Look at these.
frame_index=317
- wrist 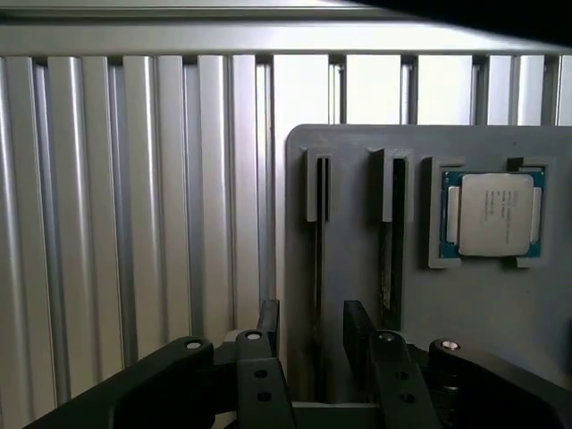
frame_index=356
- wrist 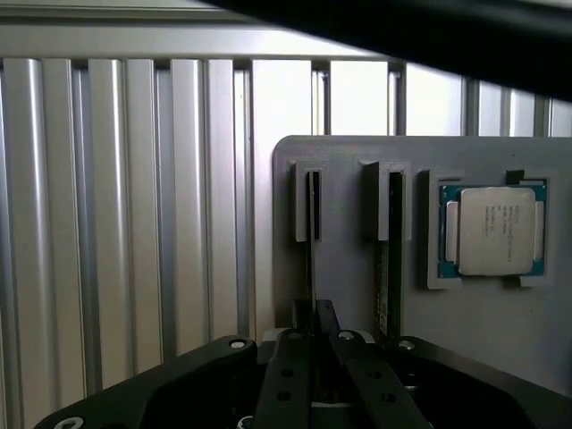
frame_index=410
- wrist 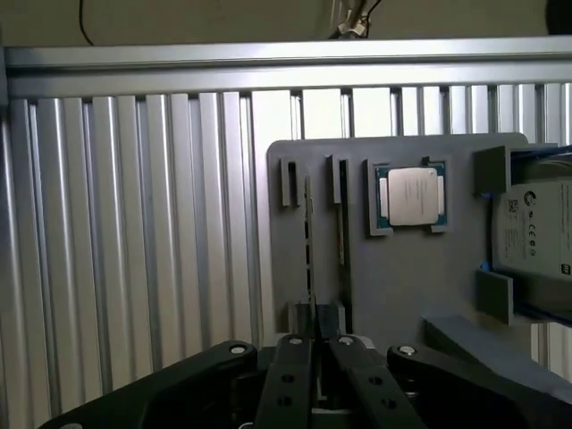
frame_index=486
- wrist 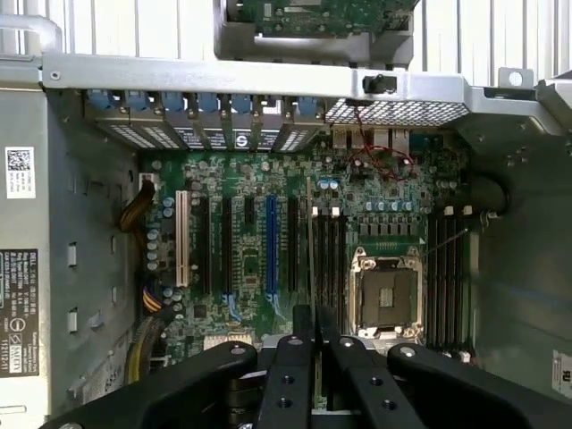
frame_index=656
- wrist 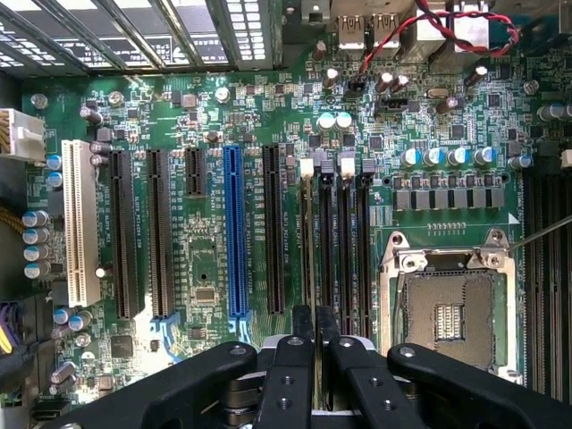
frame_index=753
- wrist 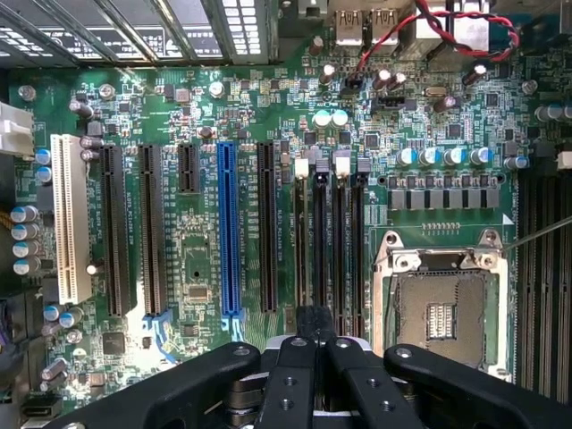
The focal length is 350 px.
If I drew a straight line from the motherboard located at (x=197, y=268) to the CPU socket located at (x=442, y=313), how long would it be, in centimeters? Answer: 14.0
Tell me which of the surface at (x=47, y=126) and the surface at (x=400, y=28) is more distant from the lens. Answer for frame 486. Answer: surface at (x=400, y=28)
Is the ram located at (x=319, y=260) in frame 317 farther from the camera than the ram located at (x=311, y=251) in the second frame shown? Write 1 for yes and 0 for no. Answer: 1
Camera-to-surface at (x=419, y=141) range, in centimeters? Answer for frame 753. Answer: 19.3
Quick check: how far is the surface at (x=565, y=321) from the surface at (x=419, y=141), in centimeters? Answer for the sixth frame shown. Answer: 13.4
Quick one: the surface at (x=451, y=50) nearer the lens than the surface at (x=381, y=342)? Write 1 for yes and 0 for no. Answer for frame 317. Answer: 0
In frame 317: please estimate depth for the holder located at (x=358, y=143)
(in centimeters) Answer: 18.9
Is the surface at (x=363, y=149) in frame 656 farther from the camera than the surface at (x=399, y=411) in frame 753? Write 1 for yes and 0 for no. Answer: 1
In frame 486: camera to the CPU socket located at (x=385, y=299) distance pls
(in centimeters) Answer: 35.6
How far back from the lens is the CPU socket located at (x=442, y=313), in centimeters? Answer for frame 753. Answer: 19.8
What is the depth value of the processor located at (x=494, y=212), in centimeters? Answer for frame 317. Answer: 17.8
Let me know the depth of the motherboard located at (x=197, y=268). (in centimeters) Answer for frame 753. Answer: 19.5
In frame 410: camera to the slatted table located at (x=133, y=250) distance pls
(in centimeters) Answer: 26.9
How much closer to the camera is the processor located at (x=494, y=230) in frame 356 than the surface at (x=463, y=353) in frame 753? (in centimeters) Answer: 3.4
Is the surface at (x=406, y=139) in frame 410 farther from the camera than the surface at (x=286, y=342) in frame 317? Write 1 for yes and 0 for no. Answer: 1
